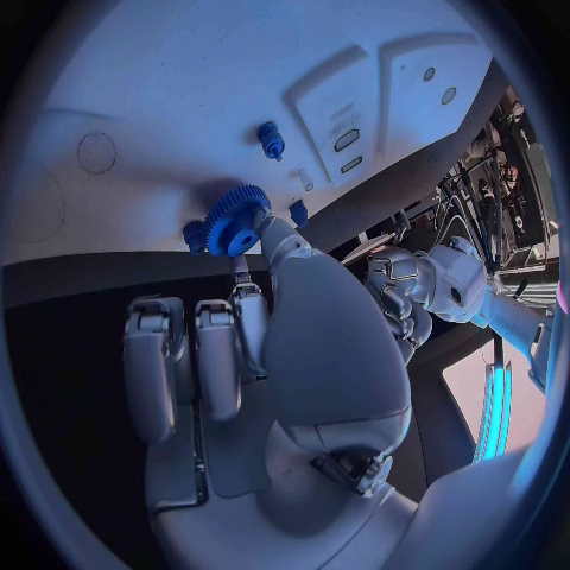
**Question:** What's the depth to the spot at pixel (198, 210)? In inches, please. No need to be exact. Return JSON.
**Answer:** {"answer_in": 5}

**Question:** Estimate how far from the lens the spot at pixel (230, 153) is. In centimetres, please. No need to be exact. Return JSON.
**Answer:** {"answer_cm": 9}

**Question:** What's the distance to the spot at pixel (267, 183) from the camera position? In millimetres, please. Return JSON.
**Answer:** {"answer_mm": 135}

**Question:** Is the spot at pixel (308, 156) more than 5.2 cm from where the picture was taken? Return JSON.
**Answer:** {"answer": true}

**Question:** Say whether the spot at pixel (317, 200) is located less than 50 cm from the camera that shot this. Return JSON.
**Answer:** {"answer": true}

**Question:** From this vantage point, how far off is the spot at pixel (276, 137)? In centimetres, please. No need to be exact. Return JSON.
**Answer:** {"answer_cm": 8}

